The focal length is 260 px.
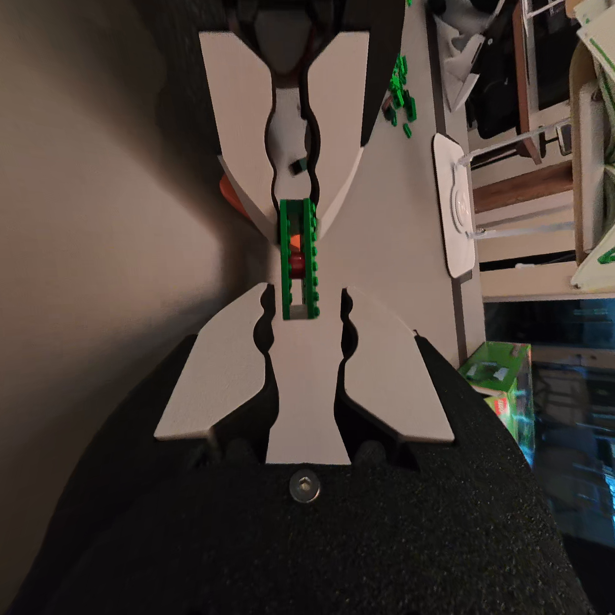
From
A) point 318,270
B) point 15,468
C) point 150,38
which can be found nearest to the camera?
point 15,468

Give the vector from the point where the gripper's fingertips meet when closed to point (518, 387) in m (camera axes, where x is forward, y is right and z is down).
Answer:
(0.254, 0.325, 0.133)

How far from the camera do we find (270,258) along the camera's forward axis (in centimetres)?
17.4

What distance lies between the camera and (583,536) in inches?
103.35

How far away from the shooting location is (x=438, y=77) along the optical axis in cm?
41.7

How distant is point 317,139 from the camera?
124mm

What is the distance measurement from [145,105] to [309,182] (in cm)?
11.1

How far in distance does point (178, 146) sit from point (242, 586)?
16.9cm

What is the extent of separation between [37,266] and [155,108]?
9.2 centimetres

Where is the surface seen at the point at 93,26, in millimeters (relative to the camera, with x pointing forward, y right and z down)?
(112, -93, -122)

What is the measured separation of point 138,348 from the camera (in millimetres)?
120

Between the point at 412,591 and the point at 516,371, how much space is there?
48.5 centimetres

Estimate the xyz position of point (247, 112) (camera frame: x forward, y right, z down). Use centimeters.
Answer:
(11.2, -2.6, -8.5)

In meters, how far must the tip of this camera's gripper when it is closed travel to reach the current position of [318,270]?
0.07

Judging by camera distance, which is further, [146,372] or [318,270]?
[318,270]

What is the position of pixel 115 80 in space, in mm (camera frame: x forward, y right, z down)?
(117, -87, -103)

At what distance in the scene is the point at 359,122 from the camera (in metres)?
0.12

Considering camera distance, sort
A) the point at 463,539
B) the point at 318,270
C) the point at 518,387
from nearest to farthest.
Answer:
the point at 463,539
the point at 318,270
the point at 518,387

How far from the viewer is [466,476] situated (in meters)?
0.05

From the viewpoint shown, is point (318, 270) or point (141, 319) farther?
point (318, 270)

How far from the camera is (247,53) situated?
0.335ft

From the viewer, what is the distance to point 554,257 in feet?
3.96

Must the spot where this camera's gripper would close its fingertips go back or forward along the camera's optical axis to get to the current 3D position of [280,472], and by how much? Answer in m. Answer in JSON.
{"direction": "back", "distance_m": 0.092}

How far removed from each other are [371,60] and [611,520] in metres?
4.75

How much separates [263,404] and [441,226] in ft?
1.42

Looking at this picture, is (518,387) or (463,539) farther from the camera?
(518,387)

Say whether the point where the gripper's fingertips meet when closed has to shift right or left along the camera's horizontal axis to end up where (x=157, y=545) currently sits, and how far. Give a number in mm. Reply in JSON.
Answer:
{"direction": "left", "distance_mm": 24}
